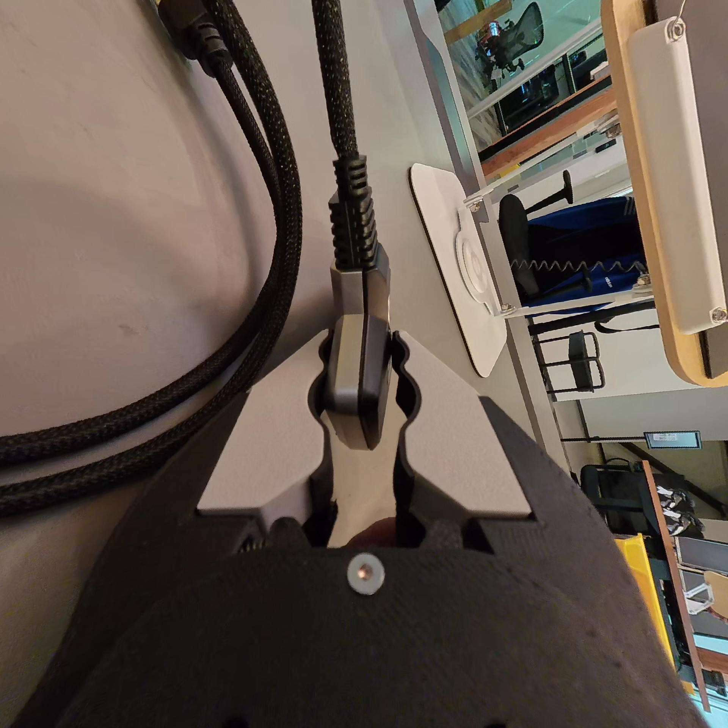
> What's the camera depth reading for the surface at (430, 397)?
Around 3.7 inches
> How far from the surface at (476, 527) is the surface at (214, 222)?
Around 5.4 inches
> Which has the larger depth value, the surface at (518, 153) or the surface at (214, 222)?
The surface at (518, 153)
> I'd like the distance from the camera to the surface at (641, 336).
Around 145.5 inches
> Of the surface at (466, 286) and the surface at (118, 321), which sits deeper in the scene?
The surface at (466, 286)
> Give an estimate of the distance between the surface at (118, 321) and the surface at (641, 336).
Around 196.4 inches
